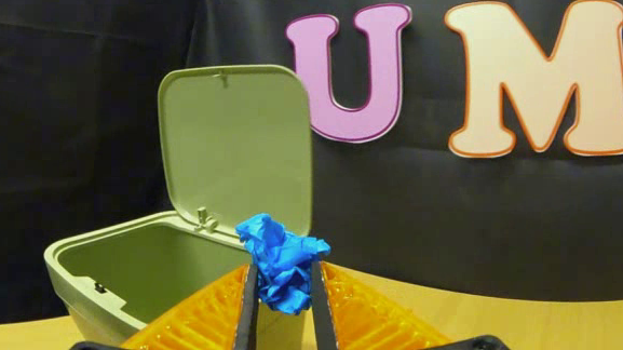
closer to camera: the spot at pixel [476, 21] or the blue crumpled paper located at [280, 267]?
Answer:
the blue crumpled paper located at [280, 267]
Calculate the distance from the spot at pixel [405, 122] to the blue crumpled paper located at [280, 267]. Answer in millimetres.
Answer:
555 millimetres
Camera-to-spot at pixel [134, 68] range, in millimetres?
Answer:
757 millimetres
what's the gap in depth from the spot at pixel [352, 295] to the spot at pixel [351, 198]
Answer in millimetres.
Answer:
618 millimetres
